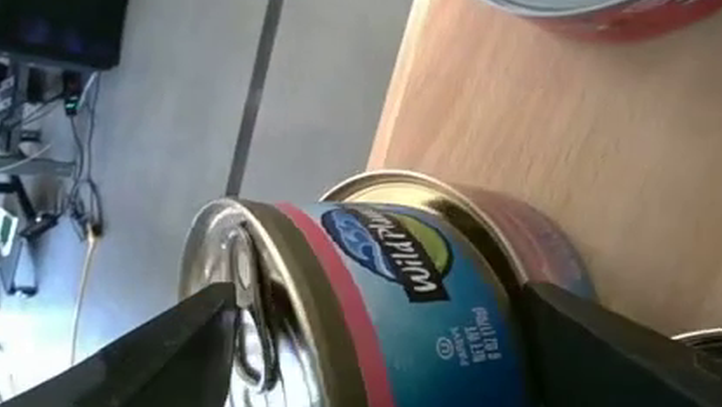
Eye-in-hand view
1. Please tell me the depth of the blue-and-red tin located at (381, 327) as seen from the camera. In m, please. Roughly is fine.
0.1 metres.
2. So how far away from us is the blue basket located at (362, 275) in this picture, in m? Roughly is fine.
Not in this picture.
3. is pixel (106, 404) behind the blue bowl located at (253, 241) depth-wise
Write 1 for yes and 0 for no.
No blue bowl in view.
